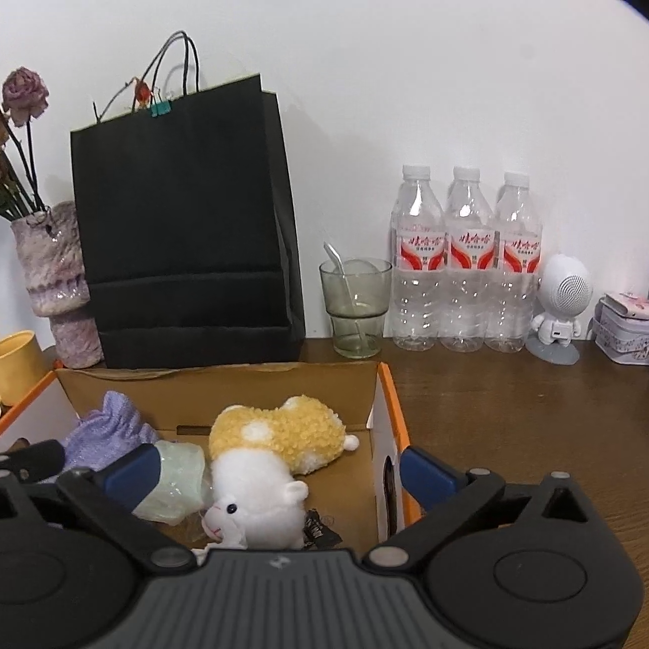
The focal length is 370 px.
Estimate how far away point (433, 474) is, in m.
0.107
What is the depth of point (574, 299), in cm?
34.5
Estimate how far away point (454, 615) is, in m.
0.039
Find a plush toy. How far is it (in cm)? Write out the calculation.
Pixel: (301, 431)
Edges: (209, 448), (345, 428)
Size in the image = sqrt((345 - 209)^2 + (448 - 428)^2) = 137 px
Physical size: about 10.1 cm
Depth = focal length * physical size / size in the image = 370 * 10.1 / 137 = 27.3 cm
